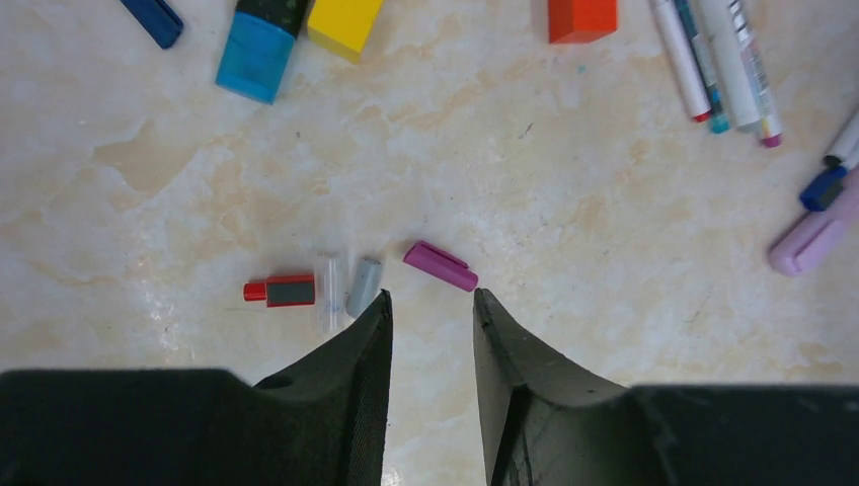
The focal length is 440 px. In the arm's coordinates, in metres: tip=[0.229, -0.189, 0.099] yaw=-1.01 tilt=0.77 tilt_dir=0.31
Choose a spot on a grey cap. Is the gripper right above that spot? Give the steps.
Grey cap: at (363, 287)
Spot straight below the gripper: (397, 258)
Error right in the picture ≈ -0.020 m
Error up in the picture ≈ -0.012 m
Picture right, in the arm's axes = (cos(yaw), sin(yaw)) = (cos(-1.01), sin(-1.01)) = (0.532, -0.847)
Picture up, in the arm's axes = (-sin(yaw), cos(yaw)) = (0.847, 0.532)
Move = error right × picture right + error up × picture up = -0.020 × (0.532, -0.847) + (-0.012) × (0.847, 0.532) = (-0.021, 0.011) m
Target = tip + move = (0.229, -0.189) + (-0.021, 0.011) = (0.208, -0.178) m
Length of the move = √((-0.021)² + 0.011²) = 0.024 m
Lined up (within 0.02 m)? 0.024 ≥ 0.02, so no
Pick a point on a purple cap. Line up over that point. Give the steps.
Purple cap: at (441, 265)
Spot straight below the gripper: (397, 258)
Error right in the picture ≈ 0.022 m
Error up in the picture ≈ -0.003 m
Picture right, in the arm's axes = (cos(yaw), sin(yaw)) = (cos(-1.01), sin(-1.01)) = (0.532, -0.847)
Picture up, in the arm's axes = (-sin(yaw), cos(yaw)) = (0.847, 0.532)
Move = error right × picture right + error up × picture up = 0.022 × (0.532, -0.847) + (-0.003) × (0.847, 0.532) = (0.009, -0.020) m
Target = tip + move = (0.229, -0.189) + (0.009, -0.020) = (0.238, -0.209) m
Length of the move = √(0.009² + (-0.020)²) = 0.022 m
Lined up already (within 0.02 m)? 0.022 ≥ 0.02, so no
